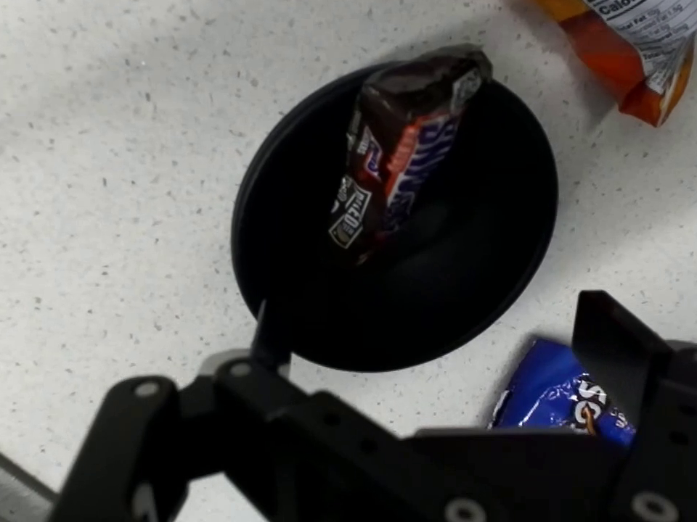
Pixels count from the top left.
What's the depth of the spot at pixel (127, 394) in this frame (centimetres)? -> 10.5
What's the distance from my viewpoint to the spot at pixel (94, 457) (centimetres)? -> 8.9
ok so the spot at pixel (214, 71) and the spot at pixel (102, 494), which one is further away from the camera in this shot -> spot at pixel (214, 71)
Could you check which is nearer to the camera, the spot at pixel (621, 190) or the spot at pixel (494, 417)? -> spot at pixel (621, 190)
